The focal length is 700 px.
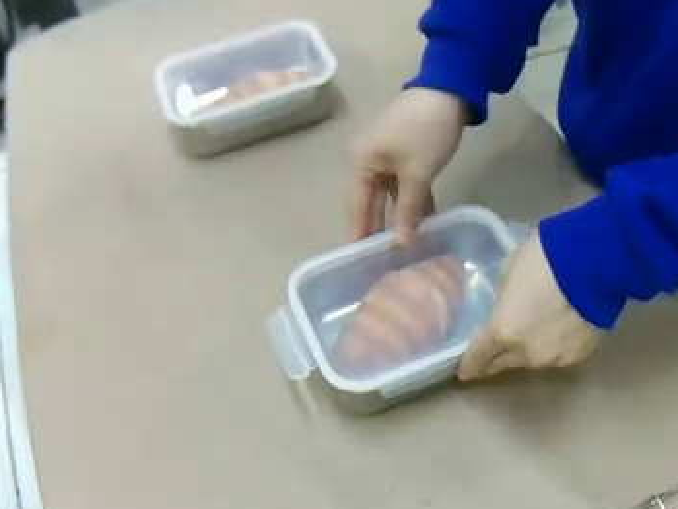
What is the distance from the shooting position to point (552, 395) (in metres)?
0.539

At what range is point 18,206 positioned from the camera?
765 millimetres

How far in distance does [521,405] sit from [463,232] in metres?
0.159

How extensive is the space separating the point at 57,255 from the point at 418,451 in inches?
16.92

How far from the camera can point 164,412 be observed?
1.881ft

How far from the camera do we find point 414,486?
50.6cm

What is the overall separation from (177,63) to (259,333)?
0.367 meters

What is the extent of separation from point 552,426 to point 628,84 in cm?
30.7

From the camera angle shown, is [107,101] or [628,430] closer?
[628,430]

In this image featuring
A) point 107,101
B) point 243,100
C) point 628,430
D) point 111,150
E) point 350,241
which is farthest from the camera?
point 107,101

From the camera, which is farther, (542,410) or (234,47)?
(234,47)

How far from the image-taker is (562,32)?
240.4cm

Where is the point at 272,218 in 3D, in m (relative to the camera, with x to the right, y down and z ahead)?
(-0.065, -0.036, 0.694)

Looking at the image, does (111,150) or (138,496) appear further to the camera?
(111,150)

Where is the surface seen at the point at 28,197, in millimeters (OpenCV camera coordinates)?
(-363, -75, 771)

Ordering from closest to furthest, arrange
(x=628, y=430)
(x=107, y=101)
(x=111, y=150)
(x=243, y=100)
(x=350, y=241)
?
(x=628, y=430), (x=350, y=241), (x=243, y=100), (x=111, y=150), (x=107, y=101)

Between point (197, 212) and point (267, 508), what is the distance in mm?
323

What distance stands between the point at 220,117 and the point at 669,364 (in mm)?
501

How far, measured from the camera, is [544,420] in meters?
0.527

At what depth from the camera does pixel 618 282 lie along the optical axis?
0.441 meters

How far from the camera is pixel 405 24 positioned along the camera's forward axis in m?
0.891

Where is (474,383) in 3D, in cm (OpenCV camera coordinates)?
(10.9, 10.3, 55.4)

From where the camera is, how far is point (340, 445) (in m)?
0.534
